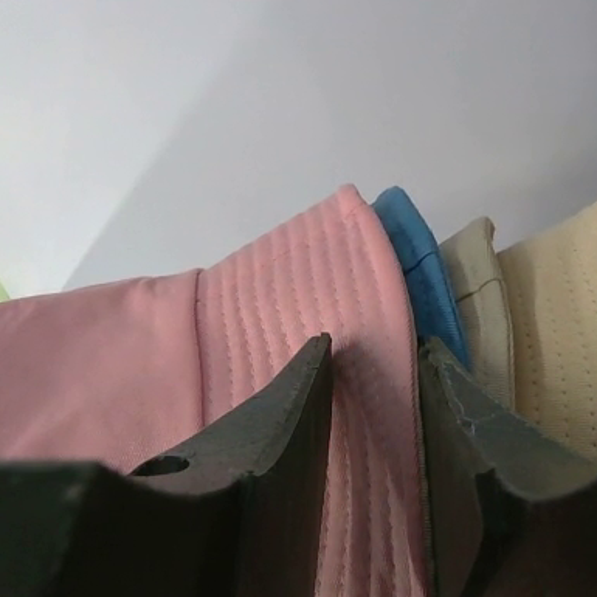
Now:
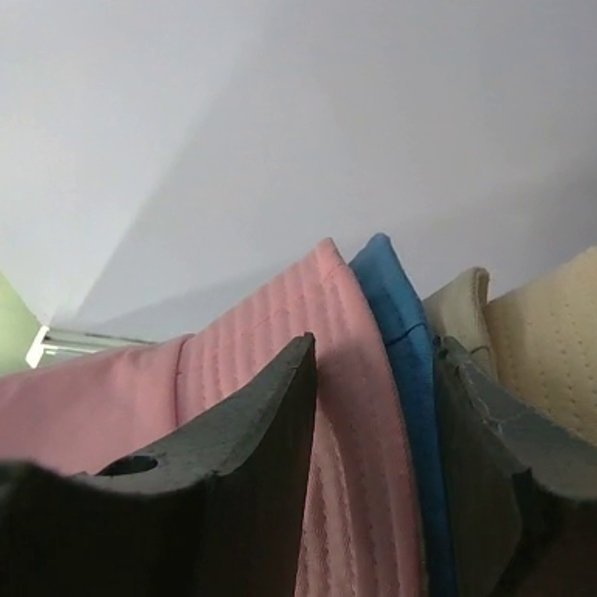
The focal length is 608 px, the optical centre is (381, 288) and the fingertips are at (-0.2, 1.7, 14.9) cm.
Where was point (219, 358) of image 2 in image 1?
[238, 288]
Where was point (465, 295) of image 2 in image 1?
[478, 237]
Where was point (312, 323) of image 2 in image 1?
[333, 257]
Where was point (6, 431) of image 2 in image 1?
[22, 352]
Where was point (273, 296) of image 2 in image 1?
[293, 233]
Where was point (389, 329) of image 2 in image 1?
[405, 259]
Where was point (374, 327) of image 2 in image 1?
[393, 260]
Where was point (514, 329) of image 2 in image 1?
[525, 278]
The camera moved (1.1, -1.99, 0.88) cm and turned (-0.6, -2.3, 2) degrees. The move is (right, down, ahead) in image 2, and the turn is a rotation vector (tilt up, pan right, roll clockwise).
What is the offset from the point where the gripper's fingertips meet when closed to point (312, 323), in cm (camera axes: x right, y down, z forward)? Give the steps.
In image 1: (333, 257)
Lens distortion: small
Corrected for the turn = (333, 257) rotated by (0.6, 2.3, -2) degrees = (356, 252)
Shift in y = 252 - 323 = -71 px
Pixels from centre = 252 - 288 = -36 px
Depth = (focal length * move down - pixels from centre * move ahead) / shift = (608 * (-1.99) - (-36) * 0.88) / (-71) = (-1209.92 - (-31.68)) / (-71) = -1178.24 / (-71) = 16.6 cm
Right of the camera = (x - centre x) * depth / focal length = (312 - 381) * 16.6 / 608 = -1.9 cm
Down from the camera = (y - centre y) * depth / focal length = (323 - 288) * 16.6 / 608 = 1.0 cm
Offset = (right, down, depth) - fingertips = (-1.9, 1.0, 16.6) - (-0.2, 1.7, 14.9) = (-1.7, -0.7, 1.7) cm
Is that point where the fingertips would close? no
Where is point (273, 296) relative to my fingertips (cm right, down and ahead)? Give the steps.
In image 1: (293, 233)
Lens distortion: small
Corrected for the turn = (293, 233) rotated by (0.6, 2.3, -2) degrees = (316, 230)
Shift in y = 230 - 296 = -66 px
Pixels from centre = 230 - 288 = -58 px
Depth = (focal length * move down - pixels from centre * move ahead) / shift = (608 * (-1.99) - (-58) * 0.88) / (-66) = (-1209.92 - (-51.04)) / (-66) = -1158.88 / (-66) = 17.6 cm
Right of the camera = (x - centre x) * depth / focal length = (273 - 381) * 17.6 / 608 = -3.1 cm
Down from the camera = (y - centre y) * depth / focal length = (296 - 288) * 17.6 / 608 = 0.2 cm
Offset = (right, down, depth) - fingertips = (-3.1, 0.2, 17.6) - (-0.2, 1.7, 14.9) = (-2.9, -1.5, 2.7) cm
Is that point where the fingertips would close? no
